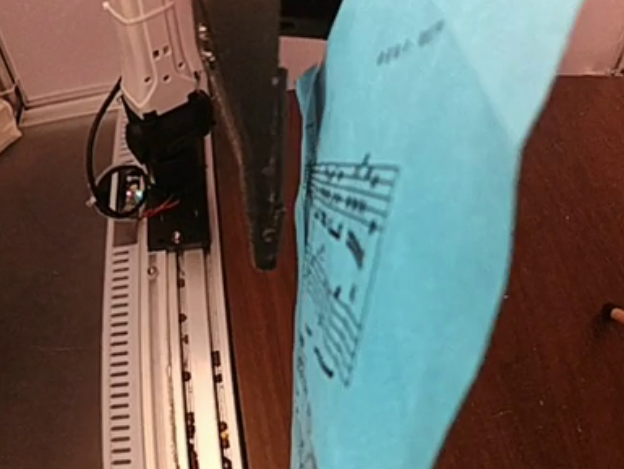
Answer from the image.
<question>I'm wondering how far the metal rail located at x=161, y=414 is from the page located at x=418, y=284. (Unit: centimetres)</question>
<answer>About 46.9 cm.</answer>
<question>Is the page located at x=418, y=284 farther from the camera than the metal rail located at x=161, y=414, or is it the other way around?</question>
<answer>That would be the metal rail.</answer>
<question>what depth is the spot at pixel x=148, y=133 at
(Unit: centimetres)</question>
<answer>Somewhere near 51.4 cm.</answer>
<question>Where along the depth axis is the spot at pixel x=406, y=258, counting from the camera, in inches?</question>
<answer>The camera is 2.4 in from the spot at pixel x=406, y=258.</answer>
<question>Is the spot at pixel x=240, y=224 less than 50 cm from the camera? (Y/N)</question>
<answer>N</answer>
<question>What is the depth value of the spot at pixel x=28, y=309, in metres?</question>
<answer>Depth: 0.534 m.</answer>
